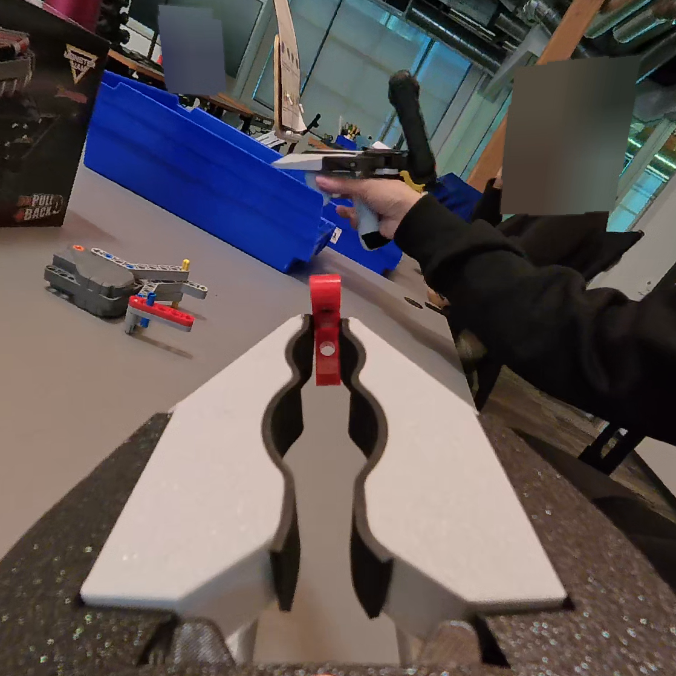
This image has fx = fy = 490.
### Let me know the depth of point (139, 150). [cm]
55.7 cm.

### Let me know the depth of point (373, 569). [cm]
6.9 cm.

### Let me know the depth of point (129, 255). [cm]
41.6 cm.

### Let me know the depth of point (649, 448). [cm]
360.3 cm.

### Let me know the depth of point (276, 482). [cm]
7.9 cm.

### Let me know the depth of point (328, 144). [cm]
341.6 cm.

